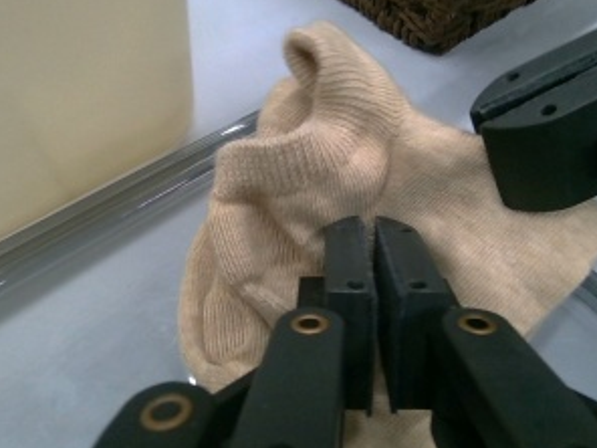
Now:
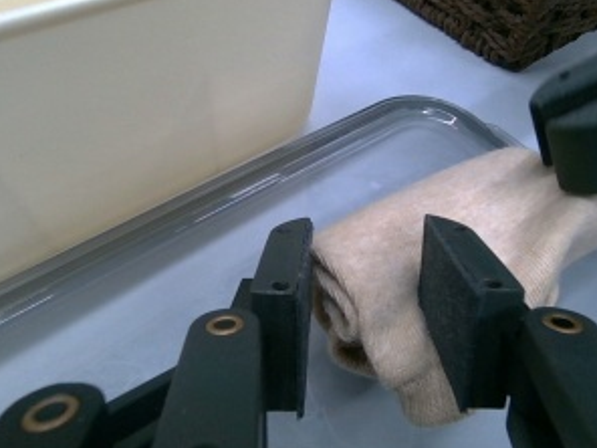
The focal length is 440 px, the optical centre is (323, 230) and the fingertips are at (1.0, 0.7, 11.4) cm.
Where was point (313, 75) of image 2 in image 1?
[185, 68]
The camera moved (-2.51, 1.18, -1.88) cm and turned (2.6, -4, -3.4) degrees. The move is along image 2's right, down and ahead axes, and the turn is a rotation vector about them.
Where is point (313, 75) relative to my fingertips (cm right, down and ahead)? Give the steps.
Same point in image 1: (185, 68)
Lens distortion: small
Corrected for the turn = (185, 68) rotated by (-2.6, 4, 3.4) degrees = (229, 86)
Disparity in x = 229 − 313 = -84 px
Pixels from centre = 229 − 323 = -94 px
Depth = (focal length × move right − pixels from centre × move ahead) ÷ disparity = (440 × (-2.51) − (-94) × (-1.88)) ÷ (-84) = (-1104.4 − 176.72) ÷ (-84) = -1281.12 ÷ (-84) = 15.3 cm
Right of the camera = (x − centre x) × depth ÷ focal length = (313 − 323) × 15.3 ÷ 440 = -0.3 cm
Down from the camera = (y − centre y) × depth ÷ focal length = (75 − 230) × 15.3 ÷ 440 = -5.4 cm
From the fingertips = (right, down, depth) − fingertips = (-0.3, -5.4, 15.3) − (1.0, 0.7, 11.4) = (-1.3, -6.1, 3.9) cm
Would the fingertips close on that exact spot? no
